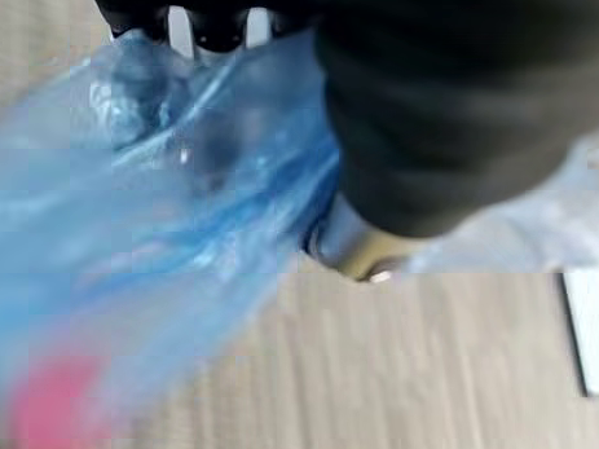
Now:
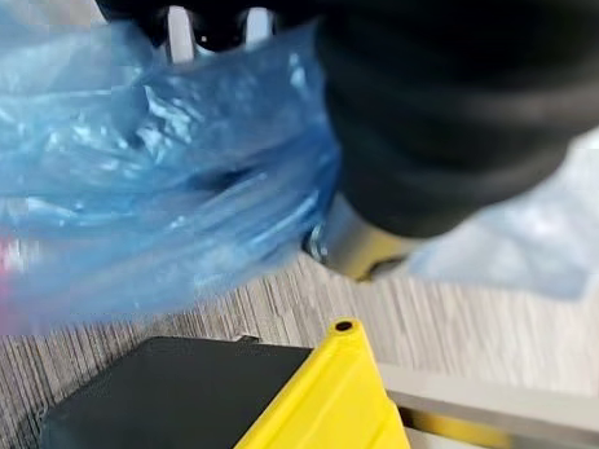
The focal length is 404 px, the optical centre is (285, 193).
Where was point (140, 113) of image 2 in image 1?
moved
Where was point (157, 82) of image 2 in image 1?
moved
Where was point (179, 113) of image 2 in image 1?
moved
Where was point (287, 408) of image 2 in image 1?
out of view
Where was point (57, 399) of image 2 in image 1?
out of view
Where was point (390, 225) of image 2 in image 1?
on the gripper
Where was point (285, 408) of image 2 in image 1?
out of view
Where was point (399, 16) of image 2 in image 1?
on the gripper
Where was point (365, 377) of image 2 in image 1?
out of view
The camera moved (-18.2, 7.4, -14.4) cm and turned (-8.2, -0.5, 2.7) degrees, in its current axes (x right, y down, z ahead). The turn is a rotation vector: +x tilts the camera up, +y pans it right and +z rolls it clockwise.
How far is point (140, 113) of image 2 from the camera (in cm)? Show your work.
Same point in image 1: it moved, so can't triangulate
Estimated depth ≈ 10.7 cm
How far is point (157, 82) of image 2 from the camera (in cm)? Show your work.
Same point in image 1: it moved, so can't triangulate
Estimated depth ≈ 10.9 cm
